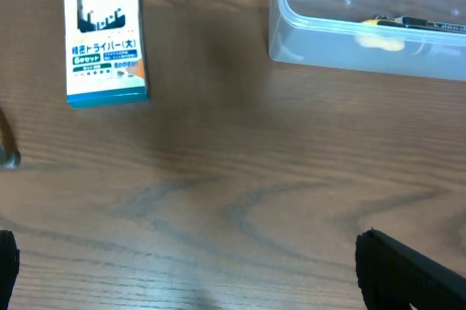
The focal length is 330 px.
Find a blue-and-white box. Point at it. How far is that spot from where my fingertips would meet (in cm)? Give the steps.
Where the fingertips would meet: at (194, 245), depth ≈ 9.5 cm
Blue-and-white box: at (104, 34), depth ≈ 32.6 cm
Ahead = object depth - fingertip depth = 32.6 - 9.5 = 23.1 cm
Right of the fingertips ≈ -9.2 cm
Down from the fingertips ≈ -12.8 cm
Total distance = sqrt(ahead^2 + right^2 + down^2) = sqrt(23.1^2 + (-9.2)^2 + (-12.8)^2) = 28.0 cm
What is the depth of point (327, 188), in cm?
31.4
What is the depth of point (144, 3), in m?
0.360
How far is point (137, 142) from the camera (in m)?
0.324
